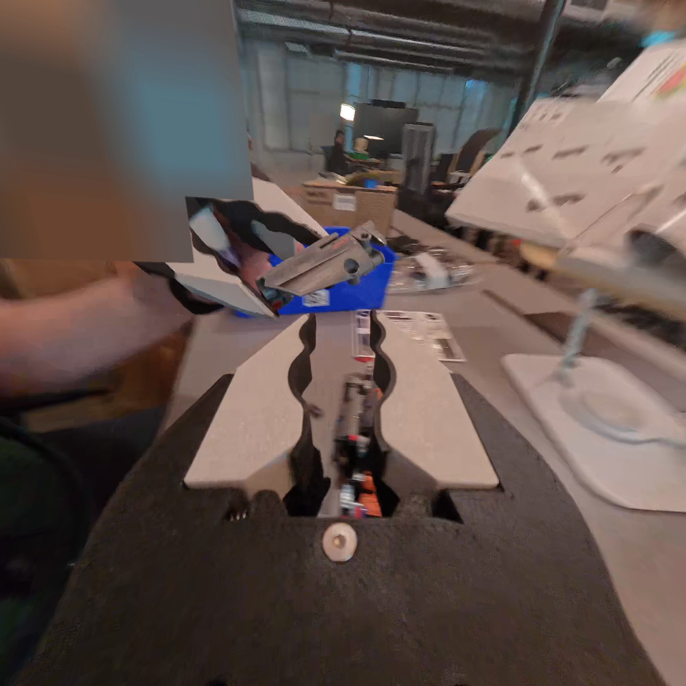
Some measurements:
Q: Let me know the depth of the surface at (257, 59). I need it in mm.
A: 4861 mm
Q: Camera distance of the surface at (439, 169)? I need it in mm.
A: 4052 mm
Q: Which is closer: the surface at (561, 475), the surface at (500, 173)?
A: the surface at (561, 475)
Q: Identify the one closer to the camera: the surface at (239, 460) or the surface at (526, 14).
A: the surface at (239, 460)
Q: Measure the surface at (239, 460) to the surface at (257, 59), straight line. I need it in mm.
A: 6941 mm
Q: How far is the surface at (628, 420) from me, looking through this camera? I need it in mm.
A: 325 mm
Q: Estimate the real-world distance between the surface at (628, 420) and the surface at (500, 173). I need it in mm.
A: 352 mm
